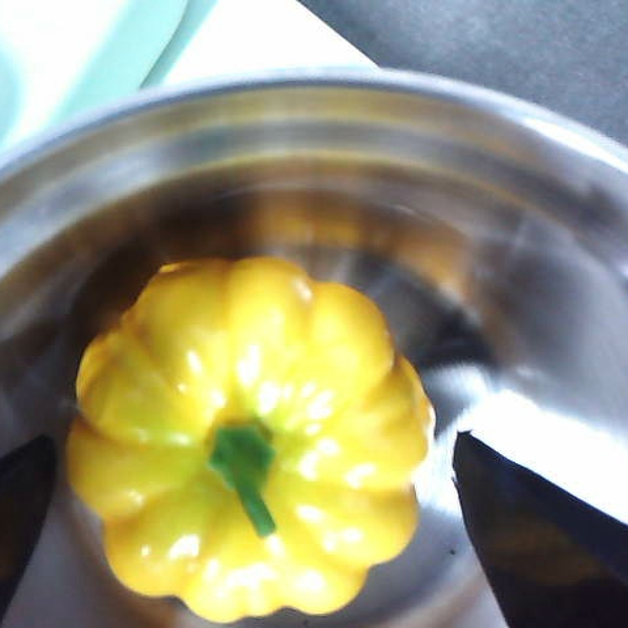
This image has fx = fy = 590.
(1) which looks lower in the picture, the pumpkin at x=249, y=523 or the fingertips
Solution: The pumpkin at x=249, y=523 is lower in the picture.
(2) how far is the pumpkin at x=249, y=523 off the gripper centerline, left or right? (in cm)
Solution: Probably 0.2 cm left.
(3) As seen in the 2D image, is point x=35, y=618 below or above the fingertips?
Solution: Point x=35, y=618 appears below the fingertips in the 2D image.
